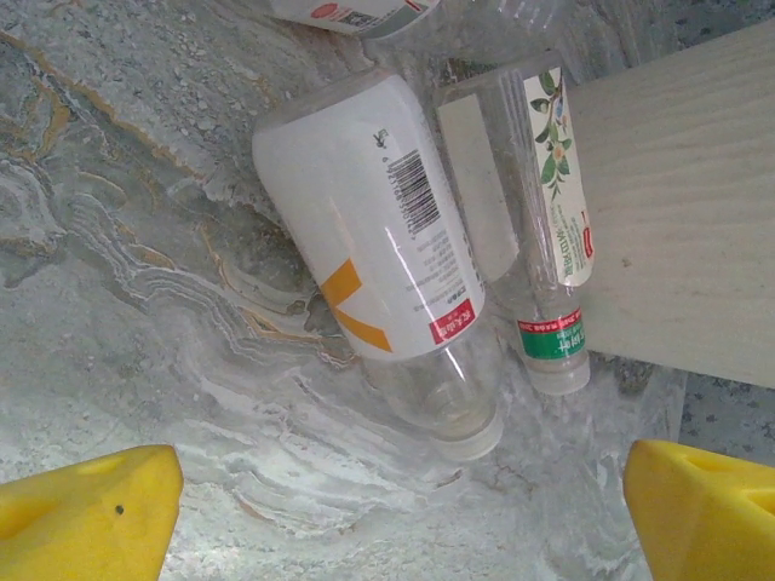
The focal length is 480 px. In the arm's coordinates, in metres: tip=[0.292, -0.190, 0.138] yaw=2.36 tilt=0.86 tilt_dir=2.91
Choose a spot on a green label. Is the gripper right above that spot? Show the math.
Green label: pixel (550, 339)
Spot straight below the gripper: (174, 375)
Offset right in the picture ≈ 0.209 m
Offset up in the picture ≈ -0.002 m
Picture right, in the arm's axes = (cos(yaw), sin(yaw)) = (cos(2.36), sin(2.36)) = (-0.710, 0.704)
Picture up, in the arm's axes = (-sin(yaw), cos(yaw)) = (-0.704, -0.710)
Move = offset right * picture right + offset up * picture up = 0.209 * (-0.710, 0.704) + (-0.002) * (-0.704, -0.710) = (-0.147, 0.149) m
Target = tip + move = (0.292, -0.190) + (-0.147, 0.149) = (0.145, -0.041) m
Distance to move = sqrt((-0.147)^2 + 0.149^2) = 0.209 m
Lined up (within 0.02 m)? 0.209 >= 0.02, so no
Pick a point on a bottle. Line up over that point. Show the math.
Bottle: pixel (348, 162)
Spot straight below the gripper: (174, 375)
Offset right in the picture ≈ 0.035 m
Offset up in the picture ≈ 0.076 m
Picture right, in the arm's axes = (cos(yaw), sin(yaw)) = (cos(2.36), sin(2.36)) = (-0.710, 0.704)
Picture up, in the arm's axes = (-sin(yaw), cos(yaw)) = (-0.704, -0.710)
Move = offset right * picture right + offset up * picture up = 0.035 * (-0.710, 0.704) + 0.076 * (-0.704, -0.710) = (-0.078, -0.029) m
Target = tip + move = (0.292, -0.190) + (-0.078, -0.029) = (0.214, -0.219) m
Distance to move = sqrt((-0.078)^2 + (-0.029)^2) = 0.083 m
Lined up before moving (within 0.02 m)? 0.083 >= 0.02, so no
